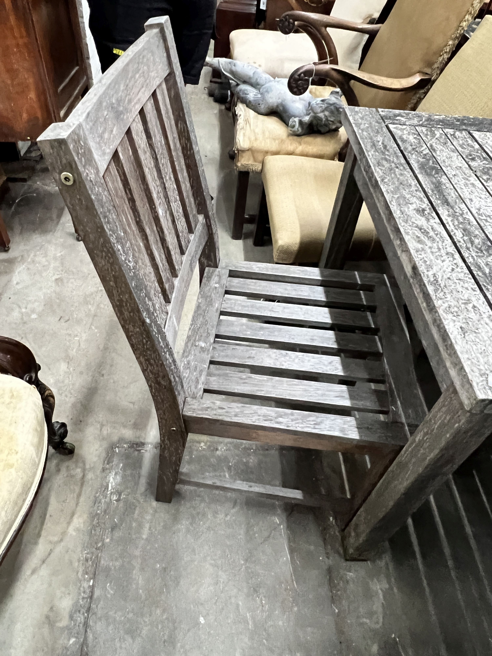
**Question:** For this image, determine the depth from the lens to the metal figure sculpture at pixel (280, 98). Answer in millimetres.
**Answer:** Roughly 1787mm from the viewpoint.

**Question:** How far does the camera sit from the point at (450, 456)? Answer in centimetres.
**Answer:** The point at (450, 456) sits about 83.5cm away.

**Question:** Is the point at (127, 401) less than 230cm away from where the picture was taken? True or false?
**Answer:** True

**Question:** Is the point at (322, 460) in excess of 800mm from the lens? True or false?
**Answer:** True

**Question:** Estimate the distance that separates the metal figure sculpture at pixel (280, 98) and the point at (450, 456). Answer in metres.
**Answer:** approx 1.387m

